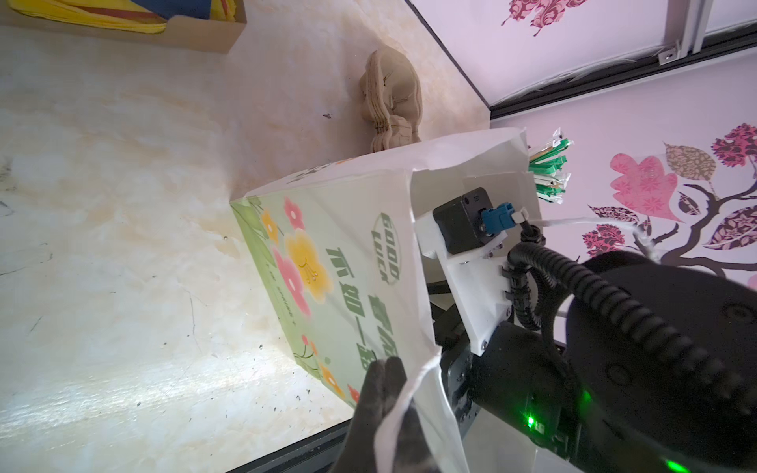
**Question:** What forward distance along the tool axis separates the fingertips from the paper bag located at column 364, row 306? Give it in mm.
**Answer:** Around 45mm

